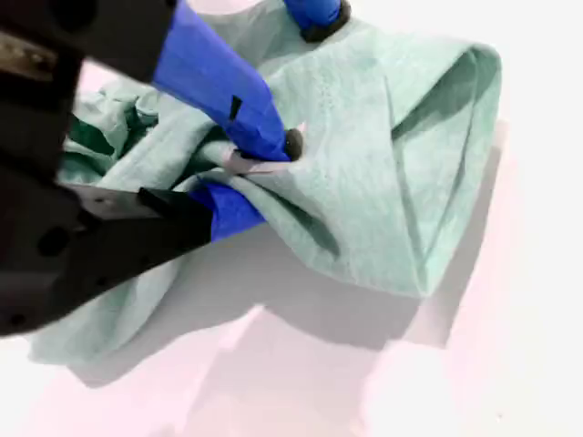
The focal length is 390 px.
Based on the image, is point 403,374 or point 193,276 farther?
point 193,276

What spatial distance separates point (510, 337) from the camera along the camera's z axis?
120mm

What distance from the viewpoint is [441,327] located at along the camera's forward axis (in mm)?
129

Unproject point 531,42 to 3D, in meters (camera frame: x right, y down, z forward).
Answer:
(0.089, -0.075, 0.163)

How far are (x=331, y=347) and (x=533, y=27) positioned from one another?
163 millimetres

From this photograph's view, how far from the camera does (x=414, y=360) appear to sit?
12.8 centimetres

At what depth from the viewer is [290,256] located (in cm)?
16.5

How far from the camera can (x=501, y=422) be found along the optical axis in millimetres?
111

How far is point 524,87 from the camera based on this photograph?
0.155 metres

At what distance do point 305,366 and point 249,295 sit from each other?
40 mm

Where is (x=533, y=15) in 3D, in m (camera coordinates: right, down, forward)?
(0.093, -0.090, 0.169)

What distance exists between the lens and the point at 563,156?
0.453 ft

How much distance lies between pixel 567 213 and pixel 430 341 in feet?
0.209

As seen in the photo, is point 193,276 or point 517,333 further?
point 193,276

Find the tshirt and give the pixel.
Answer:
[364,165]

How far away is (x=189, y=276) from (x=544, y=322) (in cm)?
13.8

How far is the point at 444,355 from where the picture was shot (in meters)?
0.125
